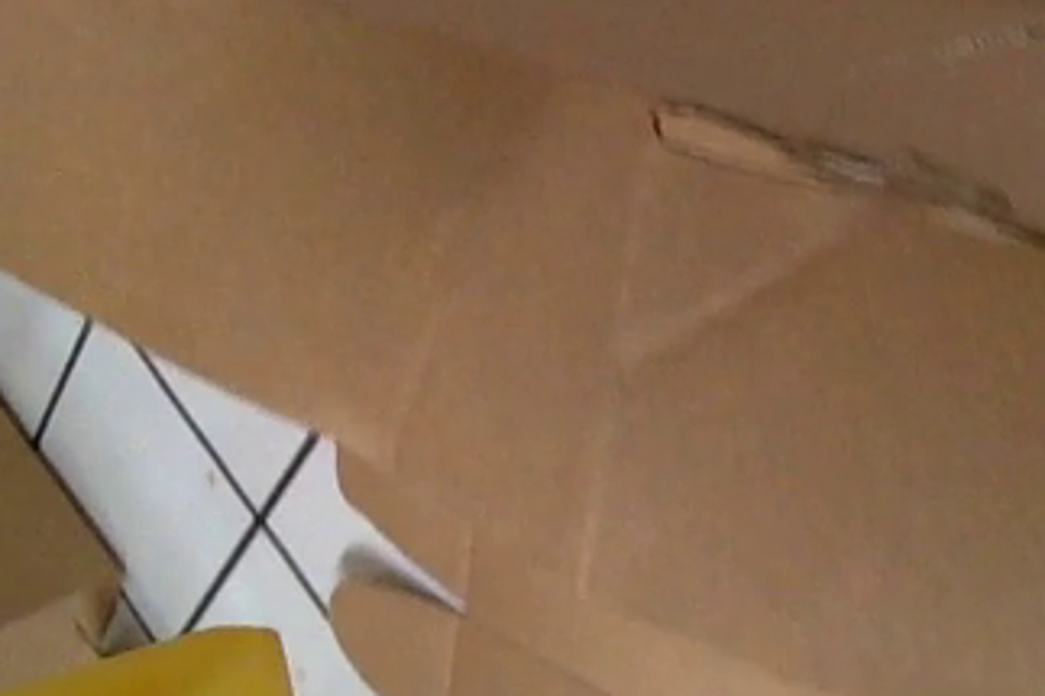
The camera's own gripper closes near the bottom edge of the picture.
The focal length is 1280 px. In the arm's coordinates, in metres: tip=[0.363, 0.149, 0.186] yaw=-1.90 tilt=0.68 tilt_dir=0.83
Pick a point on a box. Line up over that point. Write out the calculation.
Box: at (842, 318)
Spot straight below the gripper: (844, 554)
Error right in the picture ≈ -0.001 m
Error up in the picture ≈ 0.022 m
Picture right, in the arm's axes = (cos(yaw), sin(yaw)) = (cos(-1.90), sin(-1.90)) = (-0.323, -0.946)
Picture up, in the arm's axes = (-sin(yaw), cos(yaw)) = (0.946, -0.323)
Move = error right · picture right + error up · picture up = -0.001 · (-0.323, -0.946) + 0.022 · (0.946, -0.323) = (0.021, -0.006) m
Target = tip + move = (0.363, 0.149) + (0.021, -0.006) = (0.384, 0.143) m
Length of the move = √(0.021² + (-0.006)²) = 0.022 m
Lined up to begin with (within 0.02 m)? 0.022 ≥ 0.02, so no
